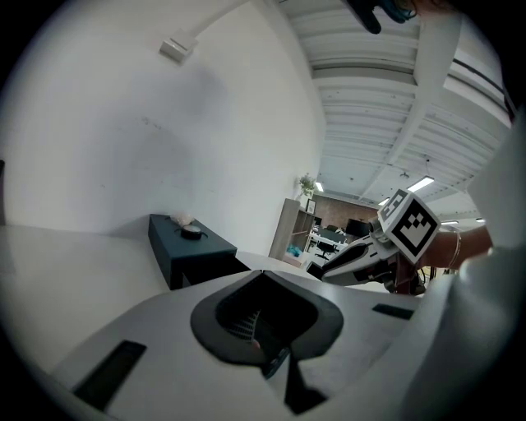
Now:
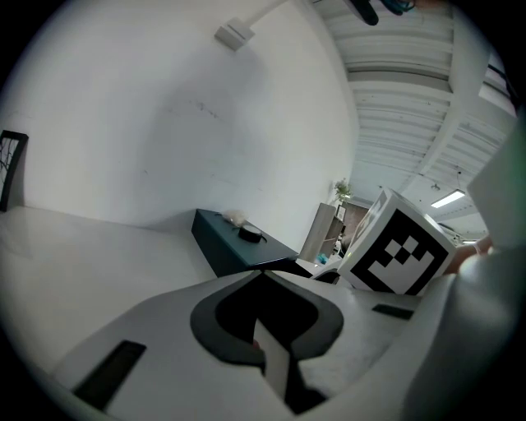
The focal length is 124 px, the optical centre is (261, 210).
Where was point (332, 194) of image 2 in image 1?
[297, 189]
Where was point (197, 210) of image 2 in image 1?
[150, 216]
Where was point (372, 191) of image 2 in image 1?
[343, 183]
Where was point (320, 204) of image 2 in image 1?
[286, 199]
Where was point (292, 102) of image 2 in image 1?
[243, 104]
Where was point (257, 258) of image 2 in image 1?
[186, 253]
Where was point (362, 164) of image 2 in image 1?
[331, 158]
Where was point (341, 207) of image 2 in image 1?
[311, 201]
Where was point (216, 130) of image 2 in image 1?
[161, 140]
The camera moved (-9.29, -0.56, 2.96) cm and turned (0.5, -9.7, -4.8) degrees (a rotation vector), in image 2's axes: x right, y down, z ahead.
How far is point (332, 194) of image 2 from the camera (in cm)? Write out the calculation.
In image 1: (297, 189)
Lens distortion: too large to triangulate
Depth ≈ 108.5 cm
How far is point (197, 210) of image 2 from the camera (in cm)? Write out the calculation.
In image 1: (150, 216)
Lens distortion: too large to triangulate
Depth ≈ 29.3 cm
